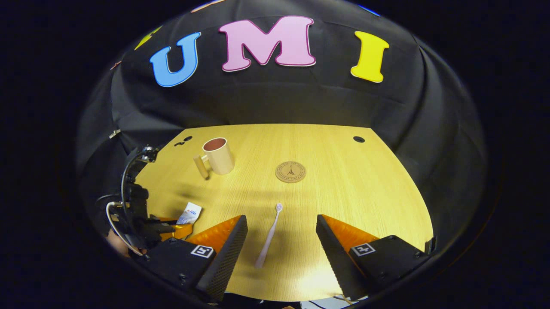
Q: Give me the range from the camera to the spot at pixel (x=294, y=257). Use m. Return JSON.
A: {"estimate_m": 0.209}
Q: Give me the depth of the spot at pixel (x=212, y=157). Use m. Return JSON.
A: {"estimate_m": 0.369}
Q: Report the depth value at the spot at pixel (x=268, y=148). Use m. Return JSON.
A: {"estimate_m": 0.525}
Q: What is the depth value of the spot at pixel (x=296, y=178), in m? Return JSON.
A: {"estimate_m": 0.393}
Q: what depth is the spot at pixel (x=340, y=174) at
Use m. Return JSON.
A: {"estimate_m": 0.393}
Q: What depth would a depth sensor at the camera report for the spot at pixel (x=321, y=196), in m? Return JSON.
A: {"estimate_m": 0.335}
